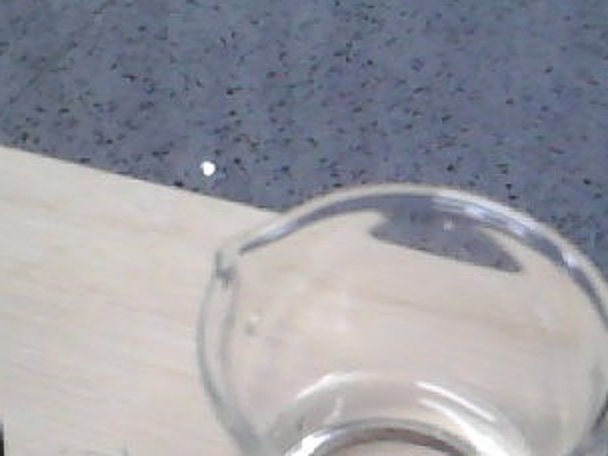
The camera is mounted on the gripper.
What is the depth value of pixel <579, 127>?
1) 19 cm
2) 27 cm
3) 39 cm
4) 13 cm

2)

I need to know which is nearer the camera, pixel <125, 239> or pixel <15, 85>.
1) pixel <125, 239>
2) pixel <15, 85>

1)

what is distance of pixel <47, 7> to the camera
1) 15 cm
2) 32 cm
3) 67 cm
4) 7 cm

2)

By how much does the camera's distance to pixel <377, 141> exceed its distance to pixel <589, 399>?
1) 9 cm
2) 2 cm
3) 4 cm

1)

does pixel <573, 49> sit further than 60 cm away from the lens
1) No
2) Yes

1)

what's the real distance pixel <589, 399> to pixel <377, 141>
1) 21 cm
2) 11 cm
3) 3 cm
4) 6 cm

2)

